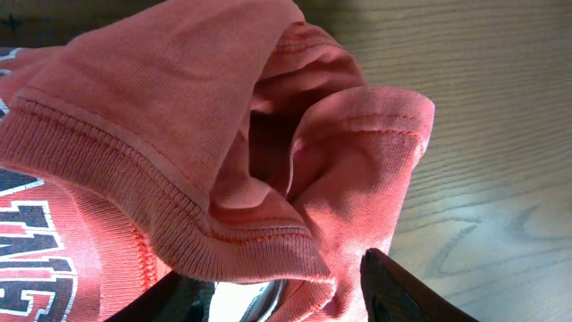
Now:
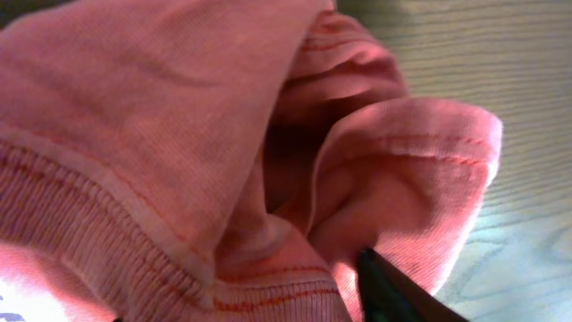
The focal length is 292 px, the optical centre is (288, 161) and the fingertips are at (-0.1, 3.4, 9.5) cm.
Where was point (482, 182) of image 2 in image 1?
[413, 148]
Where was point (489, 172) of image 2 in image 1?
[419, 140]
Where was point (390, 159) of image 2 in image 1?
[350, 136]
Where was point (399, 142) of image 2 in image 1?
[356, 121]
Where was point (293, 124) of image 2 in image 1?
[276, 113]
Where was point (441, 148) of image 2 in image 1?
[384, 123]
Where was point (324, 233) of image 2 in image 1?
[303, 199]
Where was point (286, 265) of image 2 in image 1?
[267, 216]
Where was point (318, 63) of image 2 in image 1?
[292, 63]
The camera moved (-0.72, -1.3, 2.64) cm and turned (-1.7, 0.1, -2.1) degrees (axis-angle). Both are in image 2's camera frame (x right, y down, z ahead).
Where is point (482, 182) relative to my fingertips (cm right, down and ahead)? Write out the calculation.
Same point in image 1: (413, 148)
Lens distortion: small
With the camera's turn undone = (413, 148) rotated by (1.7, -0.1, 2.1) degrees = (413, 144)
Shift in x = 413 - 482 = -69 px
Pixels from centre = 413 - 288 = 125 px
Depth = (focal length * move right - pixels from centre * move ahead) / shift = (292 * (-0.72) - 125 * 2.64) / (-69) = (-210.24 - 330) / (-69) = -540.24 / (-69) = 7.8 cm
Right of the camera = (x - centre x) * depth / focal length = (482 - 288) * 7.8 / 292 = 5.2 cm
Down from the camera = (y - centre y) * depth / focal length = (182 - 161) * 7.8 / 292 = 0.6 cm
From the fingertips = (right, down, depth) - fingertips = (5.2, 0.6, 7.8) - (-0.1, 3.4, 9.5) = (5.3, -2.8, -1.7) cm
If I closed now, would that point be between the fingertips? no
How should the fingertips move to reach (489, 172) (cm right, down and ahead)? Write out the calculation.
Same point in image 1: (419, 140)
Lens distortion: small
With the camera's turn undone = (419, 140) rotated by (1.7, -0.1, 2.1) degrees = (420, 136)
Shift in x = 420 - 489 = -69 px
Pixels from centre = 420 - 288 = 132 px
Depth = (focal length * move right - pixels from centre * move ahead) / shift = (292 * (-0.72) - 132 * 2.64) / (-69) = (-210.24 - 348.48) / (-69) = -558.72 / (-69) = 8.1 cm
Right of the camera = (x - centre x) * depth / focal length = (489 - 288) * 8.1 / 292 = 5.6 cm
Down from the camera = (y - centre y) * depth / focal length = (172 - 161) * 8.1 / 292 = 0.3 cm
From the fingertips = (right, down, depth) - fingertips = (5.6, 0.3, 8.1) - (-0.1, 3.4, 9.5) = (5.7, -3.1, -1.4) cm
If I closed now, would that point be between the fingertips? no
